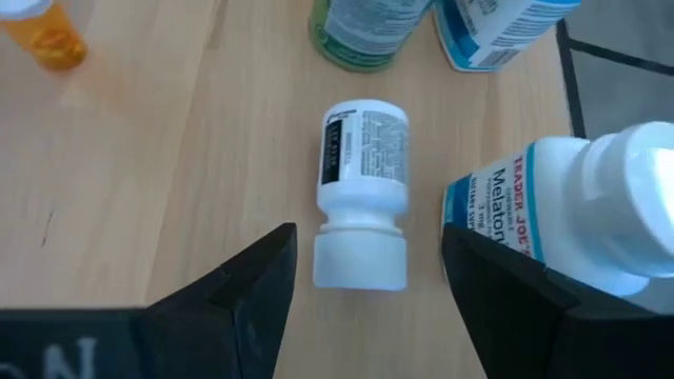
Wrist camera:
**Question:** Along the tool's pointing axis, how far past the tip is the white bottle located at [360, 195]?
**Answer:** 9 millimeters

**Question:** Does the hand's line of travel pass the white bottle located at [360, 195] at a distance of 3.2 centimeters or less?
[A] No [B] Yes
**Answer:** B

